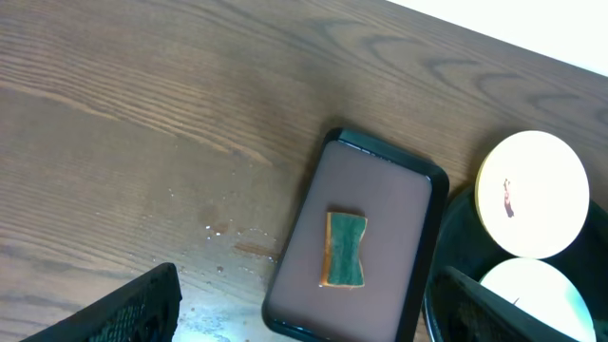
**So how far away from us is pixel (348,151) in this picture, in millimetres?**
The camera is 457 millimetres from pixel (348,151).

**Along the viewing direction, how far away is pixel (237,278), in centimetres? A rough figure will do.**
Approximately 40 centimetres.

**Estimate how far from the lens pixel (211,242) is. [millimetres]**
Pixel (211,242) sits about 401 millimetres away.

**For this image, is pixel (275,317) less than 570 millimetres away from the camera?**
yep

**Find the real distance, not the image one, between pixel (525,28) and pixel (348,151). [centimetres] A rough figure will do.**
approx 39 centimetres

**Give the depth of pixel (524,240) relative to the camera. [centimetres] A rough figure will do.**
It's roughly 45 centimetres from the lens.

